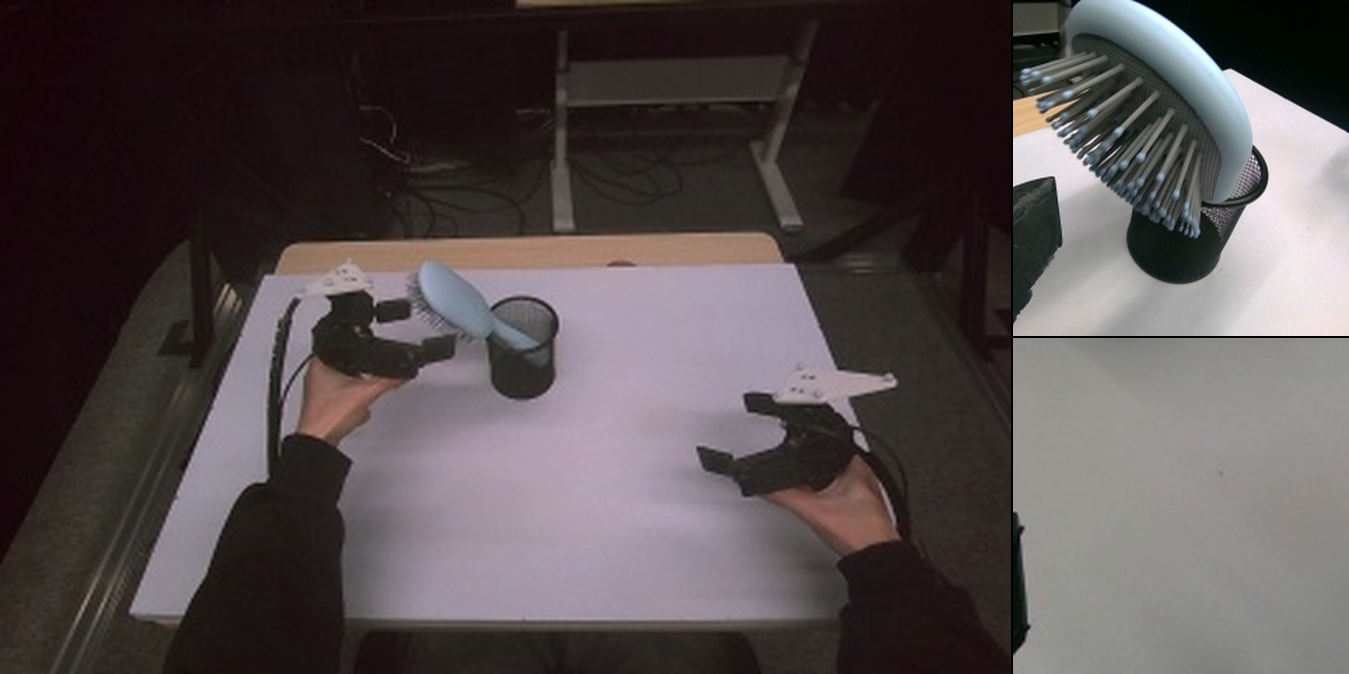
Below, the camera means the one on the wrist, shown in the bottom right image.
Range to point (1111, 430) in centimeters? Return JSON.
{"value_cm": 24.8}
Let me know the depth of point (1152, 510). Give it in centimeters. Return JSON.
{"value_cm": 21.4}
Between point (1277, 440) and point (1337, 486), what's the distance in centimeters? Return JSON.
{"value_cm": 3.6}
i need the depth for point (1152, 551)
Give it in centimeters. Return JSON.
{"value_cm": 20.1}
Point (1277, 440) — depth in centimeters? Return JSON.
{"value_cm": 22.5}
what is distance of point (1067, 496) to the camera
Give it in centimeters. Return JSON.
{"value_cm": 22.7}
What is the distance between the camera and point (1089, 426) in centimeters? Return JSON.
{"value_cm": 25.3}
